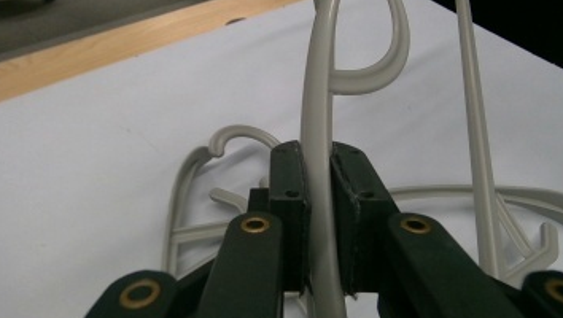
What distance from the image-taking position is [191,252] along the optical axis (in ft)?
0.761

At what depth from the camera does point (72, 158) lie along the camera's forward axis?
27.3 cm

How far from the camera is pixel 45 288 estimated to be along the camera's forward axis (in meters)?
0.212

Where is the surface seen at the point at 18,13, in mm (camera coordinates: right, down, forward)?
(-1116, -617, 1429)

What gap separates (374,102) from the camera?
34.1 cm

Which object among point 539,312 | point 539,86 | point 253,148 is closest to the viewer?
point 539,312

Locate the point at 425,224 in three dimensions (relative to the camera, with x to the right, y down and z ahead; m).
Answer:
(0.030, 0.014, 0.072)

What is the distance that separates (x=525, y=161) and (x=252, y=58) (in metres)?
0.279

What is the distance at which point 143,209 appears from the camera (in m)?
0.250

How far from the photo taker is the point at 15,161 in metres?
0.267

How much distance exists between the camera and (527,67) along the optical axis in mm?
393

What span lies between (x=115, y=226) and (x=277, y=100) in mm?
178

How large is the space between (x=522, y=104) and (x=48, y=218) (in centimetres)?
43.7

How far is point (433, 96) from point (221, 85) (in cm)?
21.5

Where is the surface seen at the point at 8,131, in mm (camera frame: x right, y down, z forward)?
(-229, -23, 285)

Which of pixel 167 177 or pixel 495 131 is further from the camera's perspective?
pixel 495 131

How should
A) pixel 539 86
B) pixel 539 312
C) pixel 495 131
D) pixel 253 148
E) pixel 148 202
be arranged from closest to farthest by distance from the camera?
pixel 539 312 → pixel 148 202 → pixel 253 148 → pixel 495 131 → pixel 539 86

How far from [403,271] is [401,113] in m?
0.294

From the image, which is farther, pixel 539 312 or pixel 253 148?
pixel 253 148

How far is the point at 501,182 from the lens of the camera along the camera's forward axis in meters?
0.289

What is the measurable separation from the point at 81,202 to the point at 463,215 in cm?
28.6

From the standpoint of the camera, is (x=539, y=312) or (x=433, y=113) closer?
(x=539, y=312)

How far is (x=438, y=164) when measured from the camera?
0.296 meters
